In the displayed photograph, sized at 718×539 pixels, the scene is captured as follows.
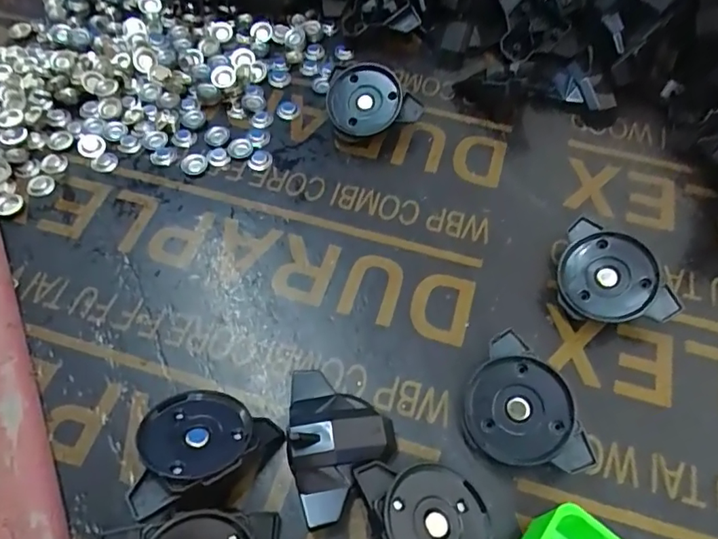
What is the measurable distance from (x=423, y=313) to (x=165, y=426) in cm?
12.4

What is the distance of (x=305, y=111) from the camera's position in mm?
314

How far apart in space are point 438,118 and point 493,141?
0.035 metres

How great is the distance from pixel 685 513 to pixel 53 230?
0.322m

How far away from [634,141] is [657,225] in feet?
0.200

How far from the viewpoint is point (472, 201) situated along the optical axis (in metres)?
0.285

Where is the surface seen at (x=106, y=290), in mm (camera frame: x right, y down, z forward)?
(-124, 10, 257)

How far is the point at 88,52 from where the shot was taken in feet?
1.090

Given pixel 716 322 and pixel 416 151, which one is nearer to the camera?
pixel 716 322

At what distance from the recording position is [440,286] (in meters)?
0.259

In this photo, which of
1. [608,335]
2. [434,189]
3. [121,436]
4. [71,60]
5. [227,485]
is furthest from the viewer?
[71,60]

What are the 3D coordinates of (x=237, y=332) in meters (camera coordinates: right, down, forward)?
(-0.058, 0.030, 0.246)

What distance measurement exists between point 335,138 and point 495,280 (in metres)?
0.121

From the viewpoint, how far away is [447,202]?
0.937 feet

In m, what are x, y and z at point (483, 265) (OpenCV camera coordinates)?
(0.064, -0.002, 0.268)

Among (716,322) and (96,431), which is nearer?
(96,431)

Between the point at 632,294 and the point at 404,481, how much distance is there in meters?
0.135

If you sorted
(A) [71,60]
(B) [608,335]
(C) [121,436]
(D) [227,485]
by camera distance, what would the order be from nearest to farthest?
(D) [227,485] → (C) [121,436] → (B) [608,335] → (A) [71,60]

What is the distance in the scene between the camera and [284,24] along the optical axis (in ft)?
1.133

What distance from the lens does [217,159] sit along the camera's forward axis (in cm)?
29.9

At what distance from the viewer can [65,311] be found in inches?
9.87

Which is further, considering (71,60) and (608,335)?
(71,60)

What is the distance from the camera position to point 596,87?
319mm
